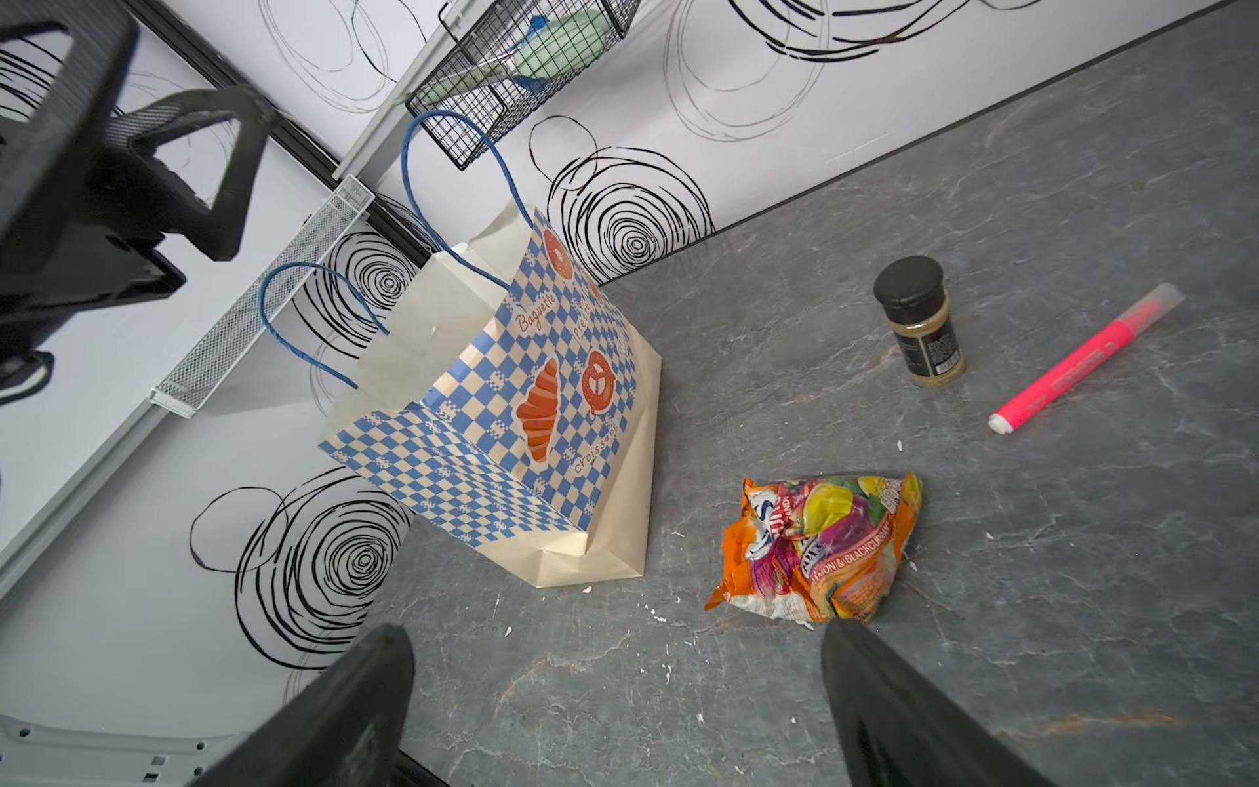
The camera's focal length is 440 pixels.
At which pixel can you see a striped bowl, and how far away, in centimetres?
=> No striped bowl in view, so I can't say.
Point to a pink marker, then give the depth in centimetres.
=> (1082, 361), 29.5 centimetres
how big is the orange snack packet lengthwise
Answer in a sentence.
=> The estimate for the length of the orange snack packet is 12.7 centimetres.
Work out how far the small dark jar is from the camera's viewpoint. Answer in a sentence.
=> The small dark jar lies at roughly 30.8 centimetres from the camera.
